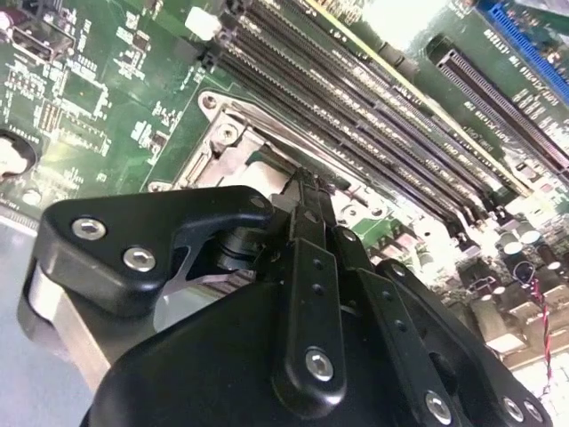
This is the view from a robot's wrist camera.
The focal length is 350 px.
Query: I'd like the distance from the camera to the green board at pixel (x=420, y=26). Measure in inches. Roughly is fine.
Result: approximately 5 inches
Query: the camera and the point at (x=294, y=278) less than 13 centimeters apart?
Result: yep
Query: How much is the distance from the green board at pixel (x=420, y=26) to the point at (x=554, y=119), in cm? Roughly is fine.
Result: approximately 7 centimeters
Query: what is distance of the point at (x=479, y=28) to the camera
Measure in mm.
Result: approximately 122 millimeters
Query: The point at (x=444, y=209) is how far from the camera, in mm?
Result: approximately 169 millimeters
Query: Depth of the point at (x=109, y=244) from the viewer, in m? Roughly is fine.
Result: approximately 0.07 meters
